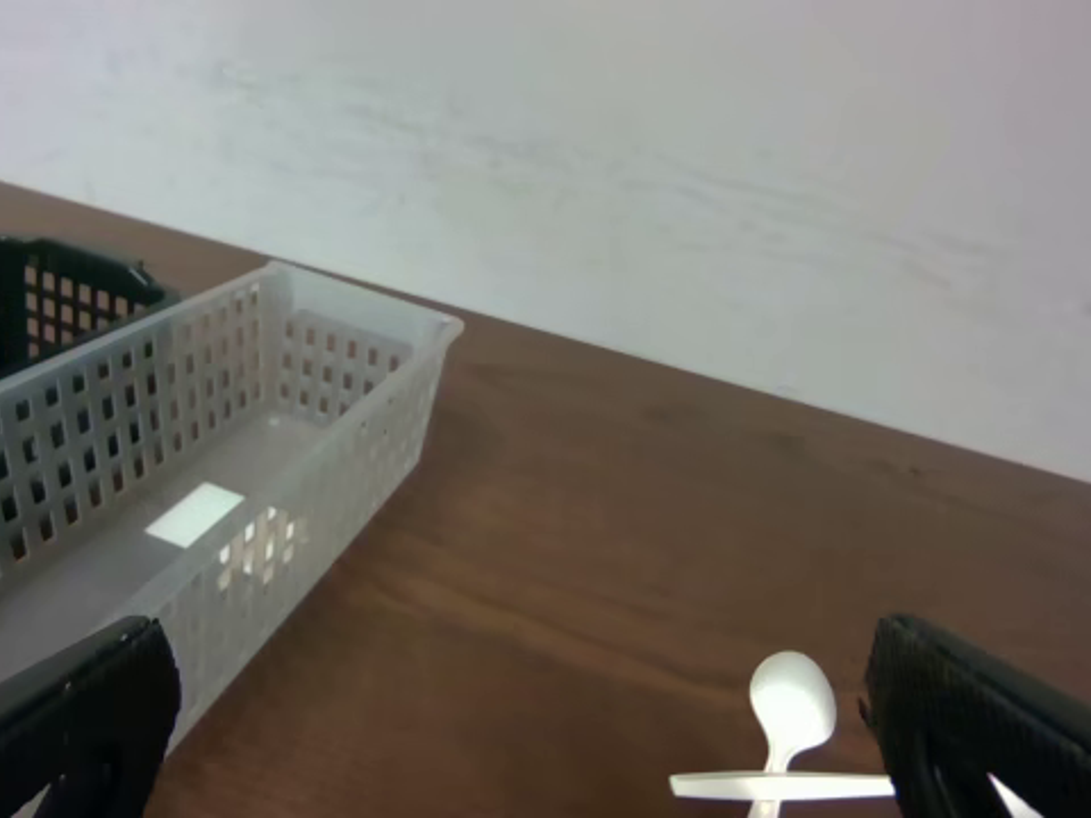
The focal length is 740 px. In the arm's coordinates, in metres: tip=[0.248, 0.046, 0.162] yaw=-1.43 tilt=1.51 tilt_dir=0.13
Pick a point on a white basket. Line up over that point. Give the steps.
White basket: at (219, 430)
Going straight down, the gripper lands: below the image
Error right in the image ≈ -0.141 m
Error up in the image ≈ 0.287 m
Image right, in the arm's axes = (cos(yaw), sin(yaw)) = (cos(-1.43), sin(-1.43)) = (0.140, -0.990)
Image up, in the arm's axes = (-sin(yaw), cos(yaw)) = (0.990, 0.140)
Move = error right × image right + error up × image up = -0.141 × (0.140, -0.990) + 0.287 × (0.990, 0.140) = (0.264, 0.180) m
Target = tip + move = (0.248, 0.046) + (0.264, 0.180) = (0.512, 0.226) m
Length of the move = √(0.264² + 0.180²) = 0.320 m
Lined up to begin with (within 0.02 m)? 0.320 ≥ 0.02, so no
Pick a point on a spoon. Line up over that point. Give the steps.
Spoon: at (794, 703)
Going straight down, the gripper lands: below the image
Error right in the image ≈ 0.154 m
Error up in the image ≈ 0.159 m
Image right, in the arm's axes = (cos(yaw), sin(yaw)) = (cos(-1.43), sin(-1.43)) = (0.140, -0.990)
Image up, in the arm's axes = (-sin(yaw), cos(yaw)) = (0.990, 0.140)
Move = error right × image right + error up × image up = 0.154 × (0.140, -0.990) + 0.159 × (0.990, 0.140) = (0.179, -0.130) m
Target = tip + move = (0.248, 0.046) + (0.179, -0.130) = (0.427, -0.084) m
Length of the move = √(0.179² + (-0.130)²) = 0.221 m
Lined up to begin with (within 0.02 m)? 0.221 ≥ 0.02, so no
